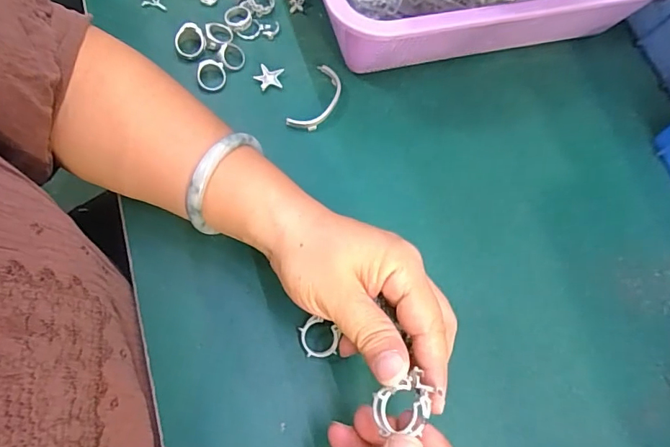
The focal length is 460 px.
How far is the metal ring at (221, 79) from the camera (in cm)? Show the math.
Edges: (211, 59), (211, 92)
Actual size ≈ 2.7 cm
Apparent size = 92 − 59 = 33 px
Distance from the camera = focal length × actual size ÷ apparent size = 460 × 2.7 ÷ 33 = 37.6 cm
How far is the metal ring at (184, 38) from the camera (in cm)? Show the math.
Edges: (190, 22), (190, 60)
Actual size ≈ 3.2 cm
Apparent size = 60 − 22 = 38 px
Distance from the camera = focal length × actual size ÷ apparent size = 460 × 3.2 ÷ 38 = 38.7 cm
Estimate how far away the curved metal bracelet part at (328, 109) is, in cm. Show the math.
Edges: (329, 66), (293, 128)
Actual size ≈ 5.8 cm
Apparent size = √((329 − 293)² + (128 − 66)²) = 72 px
Distance from the camera = focal length × actual size ÷ apparent size = 460 × 5.8 ÷ 72 = 37.1 cm
